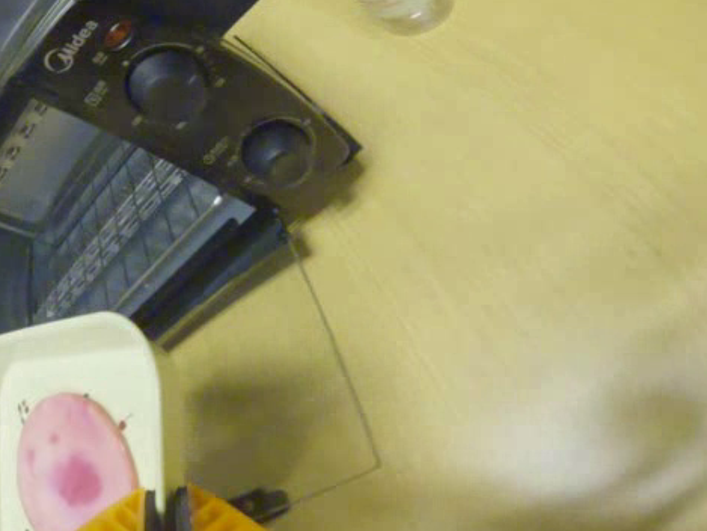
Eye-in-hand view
Is the separation between the spot at (192, 12) and the camera under 10 in? Return a boolean. Answer: False
quick q: the spot at (247, 451) under 20 in from the cam? Return a boolean. Answer: True
What distance is the spot at (204, 278) from the camera at (inches)? Reply in plain English. Answer: Roughly 12.2 in from the viewpoint.
